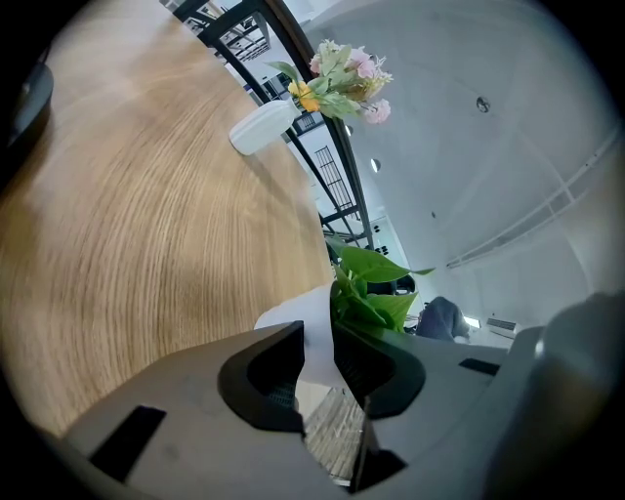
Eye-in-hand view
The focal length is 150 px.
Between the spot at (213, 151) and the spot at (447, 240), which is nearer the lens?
The spot at (213, 151)
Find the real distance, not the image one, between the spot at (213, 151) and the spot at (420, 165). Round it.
508 cm
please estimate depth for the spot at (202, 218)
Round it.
13 cm
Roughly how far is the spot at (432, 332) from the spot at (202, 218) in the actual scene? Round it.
27 cm
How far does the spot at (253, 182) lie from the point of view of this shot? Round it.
24 cm
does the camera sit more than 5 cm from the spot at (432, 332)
Yes
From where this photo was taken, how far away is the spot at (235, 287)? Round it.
15 cm
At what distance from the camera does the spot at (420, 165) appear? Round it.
339 cm
